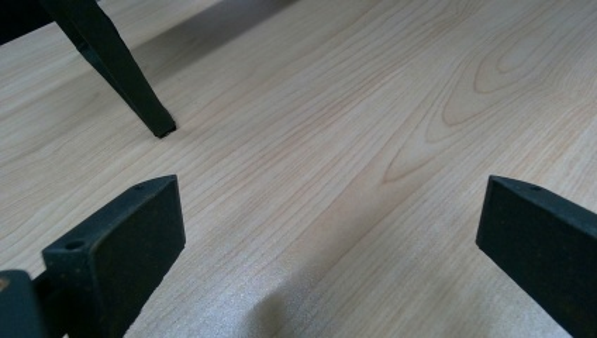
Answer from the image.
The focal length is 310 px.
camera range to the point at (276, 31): 26.7 centimetres
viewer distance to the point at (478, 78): 17.8 centimetres
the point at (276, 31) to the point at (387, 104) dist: 14.1 centimetres
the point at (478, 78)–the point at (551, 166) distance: 7.0 centimetres
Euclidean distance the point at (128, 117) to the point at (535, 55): 27.1 centimetres
